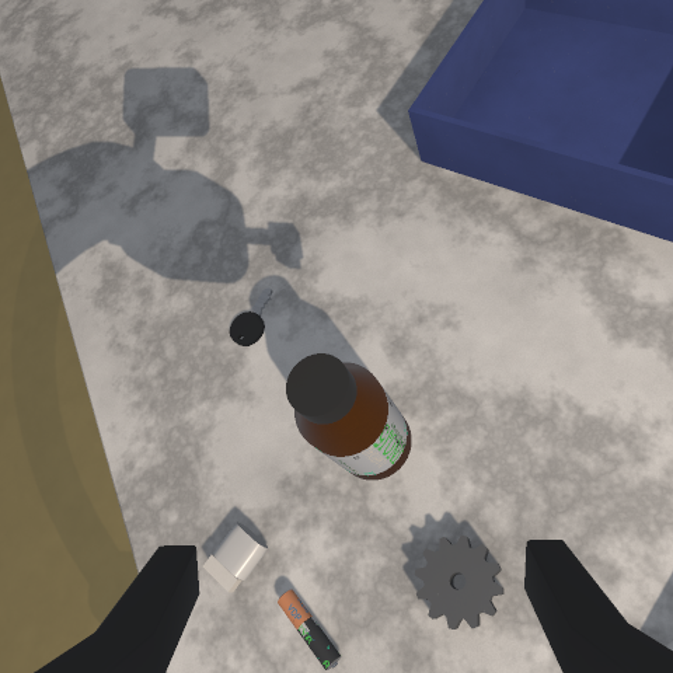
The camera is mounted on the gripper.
the key offset from the fingertips along pointing direction (cm):
29.8
the bin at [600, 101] depth along approach from fingertips (cm):
32.4
jaw alignment to the gear (cm; count left and down as positive):
-4.3, 11.4
